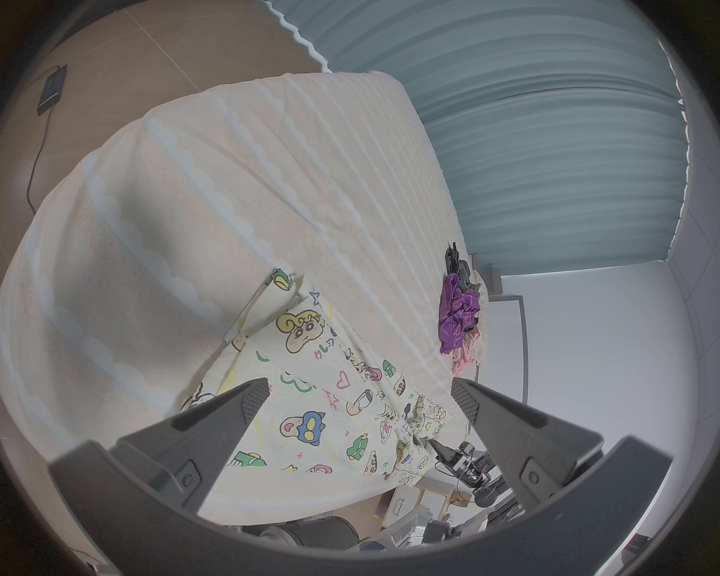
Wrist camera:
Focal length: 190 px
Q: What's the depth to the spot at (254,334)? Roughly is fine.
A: Around 15 cm.
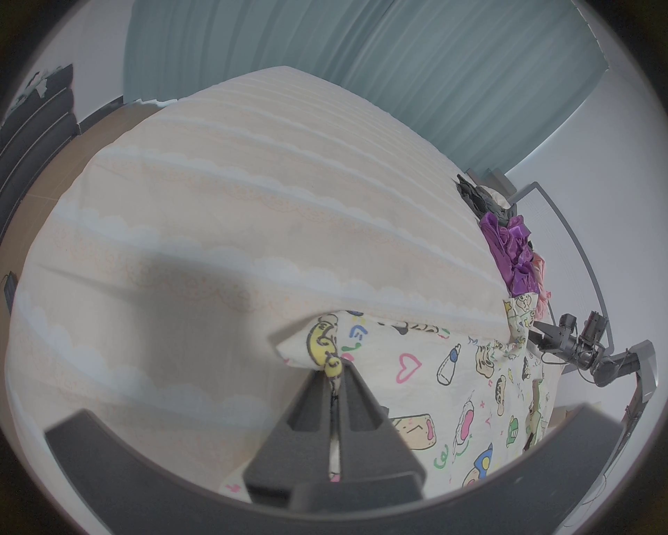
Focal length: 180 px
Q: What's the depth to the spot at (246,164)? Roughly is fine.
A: Around 14 cm.
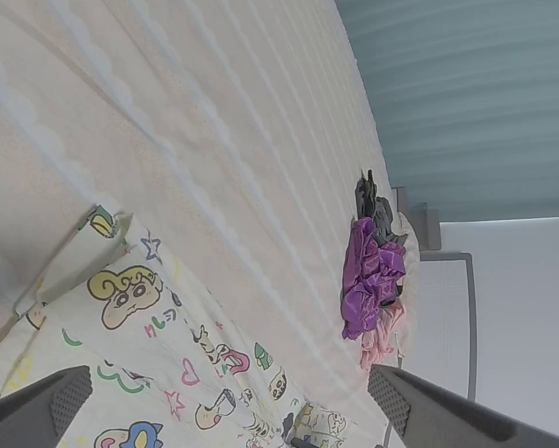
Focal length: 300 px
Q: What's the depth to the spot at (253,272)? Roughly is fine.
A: Around 33 cm.
